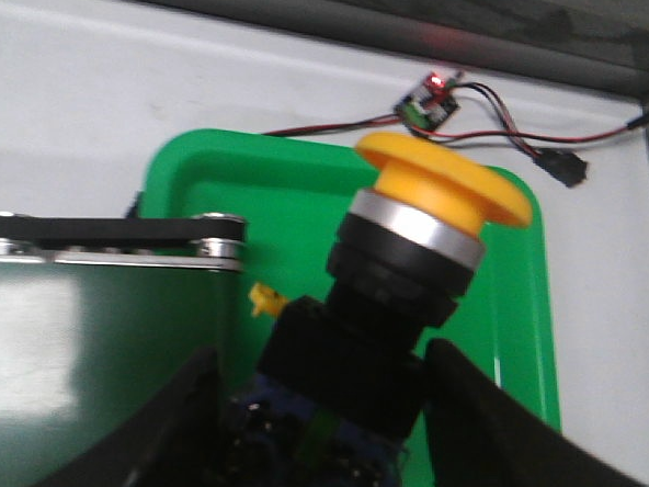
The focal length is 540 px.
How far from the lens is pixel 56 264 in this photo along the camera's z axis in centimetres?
22.8

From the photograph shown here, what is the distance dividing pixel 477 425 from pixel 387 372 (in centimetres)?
1.9

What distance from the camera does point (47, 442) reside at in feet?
0.699

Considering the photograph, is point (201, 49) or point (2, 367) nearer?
point (2, 367)

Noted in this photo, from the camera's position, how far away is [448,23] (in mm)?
350

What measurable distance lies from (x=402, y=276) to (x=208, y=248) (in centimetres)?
16.6

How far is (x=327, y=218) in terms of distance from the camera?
1.145ft

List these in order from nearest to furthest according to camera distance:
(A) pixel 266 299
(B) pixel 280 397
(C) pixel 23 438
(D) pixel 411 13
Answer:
1. (B) pixel 280 397
2. (A) pixel 266 299
3. (C) pixel 23 438
4. (D) pixel 411 13

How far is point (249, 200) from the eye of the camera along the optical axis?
0.333 meters

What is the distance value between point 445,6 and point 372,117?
86 millimetres

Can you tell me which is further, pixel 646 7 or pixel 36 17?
pixel 646 7

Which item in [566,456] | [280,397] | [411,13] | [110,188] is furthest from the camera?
[411,13]

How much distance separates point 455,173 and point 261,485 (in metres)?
0.063

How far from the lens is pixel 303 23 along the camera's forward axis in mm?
376

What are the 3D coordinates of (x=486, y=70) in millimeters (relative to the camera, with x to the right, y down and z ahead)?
(128, -137, 431)

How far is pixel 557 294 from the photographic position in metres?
0.411

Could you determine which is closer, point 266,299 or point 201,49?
point 266,299

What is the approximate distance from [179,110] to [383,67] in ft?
0.509

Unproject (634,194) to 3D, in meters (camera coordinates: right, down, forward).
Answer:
(0.262, -0.041, 0.464)

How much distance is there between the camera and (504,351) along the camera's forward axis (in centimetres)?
36.5

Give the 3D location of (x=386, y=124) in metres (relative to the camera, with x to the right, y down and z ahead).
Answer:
(0.044, -0.084, 0.381)

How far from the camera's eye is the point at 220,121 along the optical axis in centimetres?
34.4

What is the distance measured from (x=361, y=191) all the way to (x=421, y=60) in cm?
33.3
